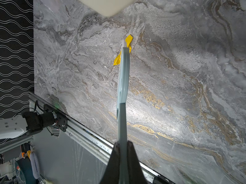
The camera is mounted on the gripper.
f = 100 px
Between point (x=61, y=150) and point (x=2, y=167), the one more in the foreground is point (x=61, y=150).
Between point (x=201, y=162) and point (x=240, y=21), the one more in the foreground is point (x=240, y=21).
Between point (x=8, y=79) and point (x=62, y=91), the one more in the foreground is point (x=62, y=91).
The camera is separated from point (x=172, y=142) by 27.0cm.
